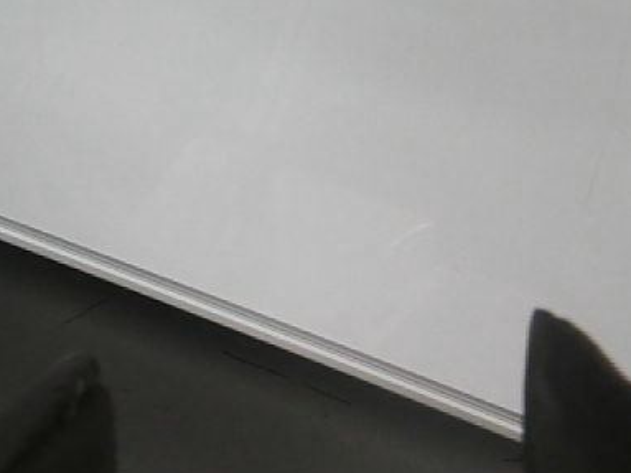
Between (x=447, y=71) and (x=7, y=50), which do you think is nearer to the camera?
(x=447, y=71)

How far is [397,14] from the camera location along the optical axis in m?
0.39

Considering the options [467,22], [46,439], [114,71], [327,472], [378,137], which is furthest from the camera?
[327,472]

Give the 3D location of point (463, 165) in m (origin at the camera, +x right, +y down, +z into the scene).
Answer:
(0.076, -0.036, 0.415)

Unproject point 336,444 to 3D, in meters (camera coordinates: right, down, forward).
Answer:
(0.029, 0.284, 1.140)

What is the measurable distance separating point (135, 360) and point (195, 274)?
734 mm

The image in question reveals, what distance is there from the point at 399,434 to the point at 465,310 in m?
0.73

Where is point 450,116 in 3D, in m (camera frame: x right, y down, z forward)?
(0.068, -0.060, 0.405)

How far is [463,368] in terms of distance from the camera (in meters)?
0.47

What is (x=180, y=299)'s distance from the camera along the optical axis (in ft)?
1.67

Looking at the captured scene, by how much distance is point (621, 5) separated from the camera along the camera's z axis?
0.36 m

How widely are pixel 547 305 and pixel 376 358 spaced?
4.21 inches

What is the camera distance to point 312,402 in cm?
116.5

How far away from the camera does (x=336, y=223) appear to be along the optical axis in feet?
1.49

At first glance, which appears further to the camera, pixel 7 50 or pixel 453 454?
pixel 453 454

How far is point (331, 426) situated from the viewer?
1.15 meters

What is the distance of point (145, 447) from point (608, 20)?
943 millimetres

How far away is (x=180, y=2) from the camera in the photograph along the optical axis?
422 mm

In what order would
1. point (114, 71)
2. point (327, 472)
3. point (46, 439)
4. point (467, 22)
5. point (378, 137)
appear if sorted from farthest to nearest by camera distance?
1. point (327, 472)
2. point (114, 71)
3. point (378, 137)
4. point (467, 22)
5. point (46, 439)

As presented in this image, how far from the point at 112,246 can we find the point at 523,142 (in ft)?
0.86

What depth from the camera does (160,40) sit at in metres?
0.44

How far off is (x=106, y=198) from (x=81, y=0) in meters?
0.12

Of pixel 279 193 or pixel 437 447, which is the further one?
pixel 437 447
